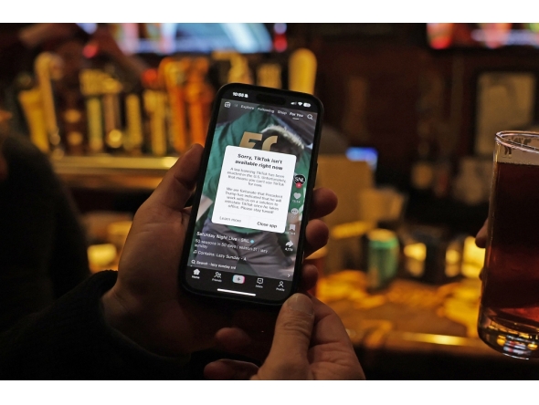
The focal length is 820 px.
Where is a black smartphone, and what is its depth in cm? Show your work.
Position in the image: (252, 196)
Endpoints: (232, 298), (274, 88)
Apparent size = √((274 - 232)² + (298 - 88)²) = 214 px
Actual size ≈ 15.0 cm
Distance from the camera = focal length × actual size / apparent size = 820 × 15.0 / 214 = 57.5 cm
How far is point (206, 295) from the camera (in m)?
0.56
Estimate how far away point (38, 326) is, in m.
0.55
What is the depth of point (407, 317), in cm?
85.5
